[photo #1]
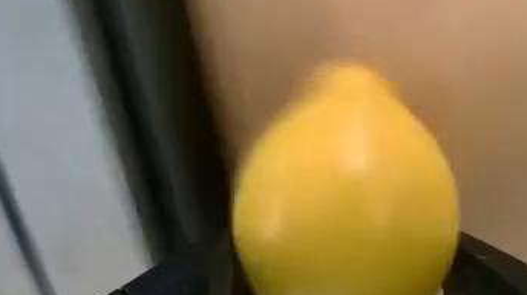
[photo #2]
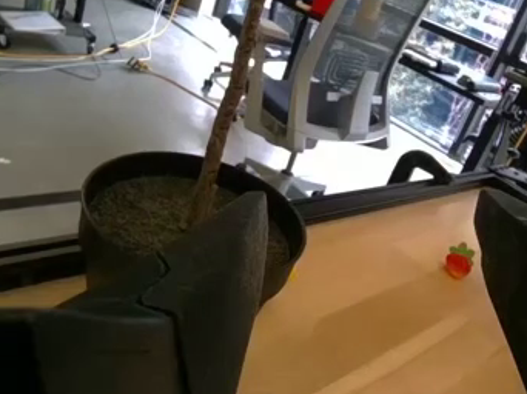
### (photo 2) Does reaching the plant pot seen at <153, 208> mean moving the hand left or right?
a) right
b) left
b) left

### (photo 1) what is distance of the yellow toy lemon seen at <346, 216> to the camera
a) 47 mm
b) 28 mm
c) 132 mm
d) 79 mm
d) 79 mm

